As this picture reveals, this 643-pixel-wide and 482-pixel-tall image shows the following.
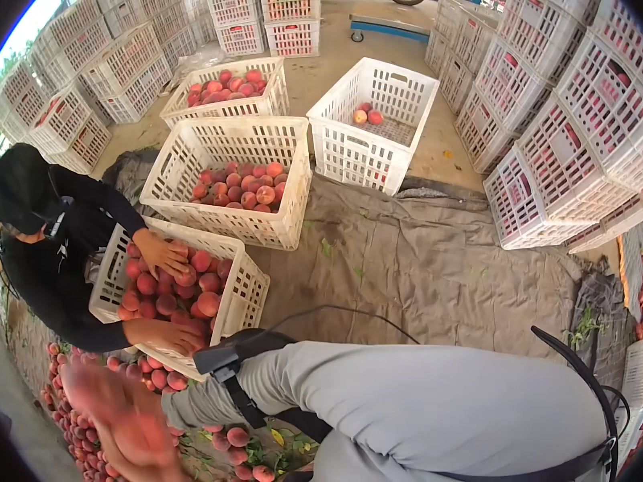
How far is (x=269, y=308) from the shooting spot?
0.801 meters

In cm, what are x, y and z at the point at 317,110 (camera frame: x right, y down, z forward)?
(-1.4, -42.9, 72.8)

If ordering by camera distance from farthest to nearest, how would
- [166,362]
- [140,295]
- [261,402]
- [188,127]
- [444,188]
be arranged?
[444,188], [188,127], [140,295], [166,362], [261,402]

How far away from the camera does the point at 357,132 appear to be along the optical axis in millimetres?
678

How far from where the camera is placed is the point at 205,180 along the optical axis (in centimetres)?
91.8

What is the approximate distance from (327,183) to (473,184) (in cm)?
68.6

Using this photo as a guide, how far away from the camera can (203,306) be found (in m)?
0.618

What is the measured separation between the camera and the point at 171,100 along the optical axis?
0.813m

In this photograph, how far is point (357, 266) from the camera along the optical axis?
33.01 inches

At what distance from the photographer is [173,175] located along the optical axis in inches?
29.99

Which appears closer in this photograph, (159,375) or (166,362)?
(166,362)

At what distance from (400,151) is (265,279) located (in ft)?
1.928

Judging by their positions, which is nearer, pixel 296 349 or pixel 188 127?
pixel 296 349

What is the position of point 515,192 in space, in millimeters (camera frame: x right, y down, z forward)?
(751, -188, 724)

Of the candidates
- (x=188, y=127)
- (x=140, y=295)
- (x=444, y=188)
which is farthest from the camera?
(x=444, y=188)

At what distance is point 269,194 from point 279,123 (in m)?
0.236

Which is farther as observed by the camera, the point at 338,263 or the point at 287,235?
the point at 338,263

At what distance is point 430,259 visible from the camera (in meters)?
0.837

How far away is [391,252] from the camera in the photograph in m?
0.857

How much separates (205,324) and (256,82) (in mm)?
999

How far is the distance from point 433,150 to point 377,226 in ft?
1.707

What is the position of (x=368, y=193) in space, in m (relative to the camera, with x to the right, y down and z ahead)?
(0.173, -0.176, 0.890)

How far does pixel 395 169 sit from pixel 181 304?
807 millimetres
